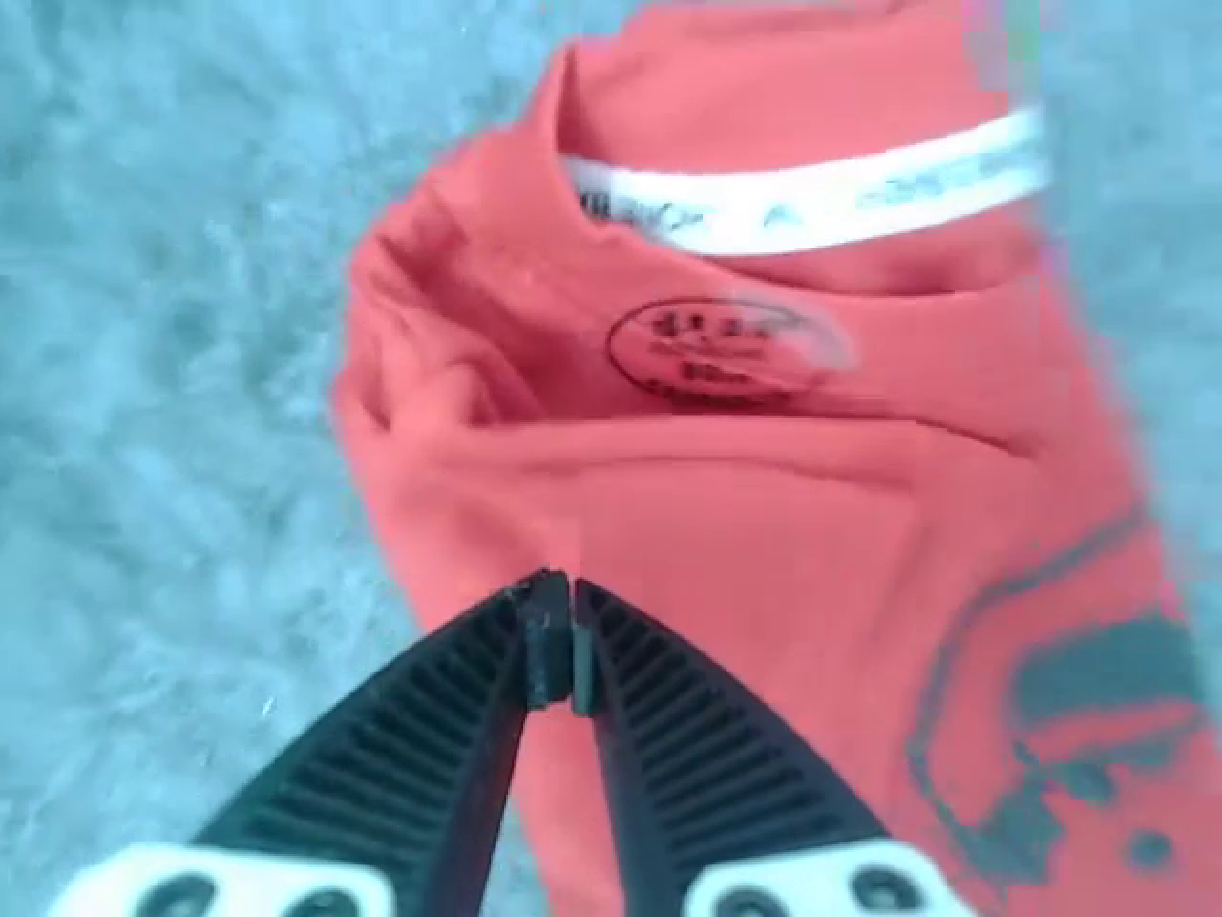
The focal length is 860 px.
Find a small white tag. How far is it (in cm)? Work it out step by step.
Location: (965, 172)
Endpoints: (588, 213), (1048, 167)
Apparent span = √((1048 - 588)² + (213 - 167)²) = 462 px
Real span ≈ 7.2 cm
Distance = focal length · real span / apparent span = 860 · 7.2 / 462 = 13.4 cm
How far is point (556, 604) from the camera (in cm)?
12.5
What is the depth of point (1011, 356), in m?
0.135
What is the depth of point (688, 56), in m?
0.122
